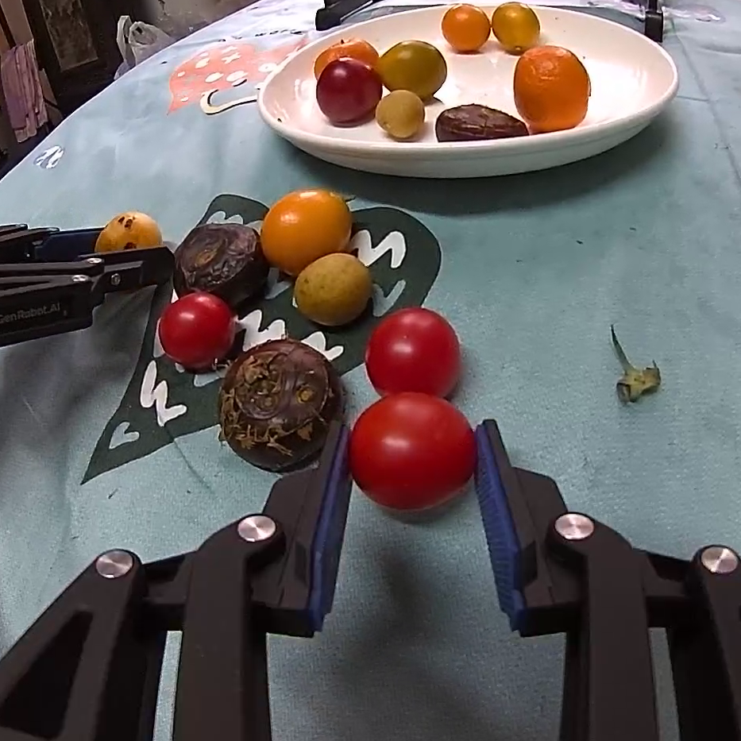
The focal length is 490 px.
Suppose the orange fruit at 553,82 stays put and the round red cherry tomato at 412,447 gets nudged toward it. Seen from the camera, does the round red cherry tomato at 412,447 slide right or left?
right
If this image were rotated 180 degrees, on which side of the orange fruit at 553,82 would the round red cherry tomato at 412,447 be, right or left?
right
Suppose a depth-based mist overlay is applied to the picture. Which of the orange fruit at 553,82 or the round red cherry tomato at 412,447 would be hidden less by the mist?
the round red cherry tomato
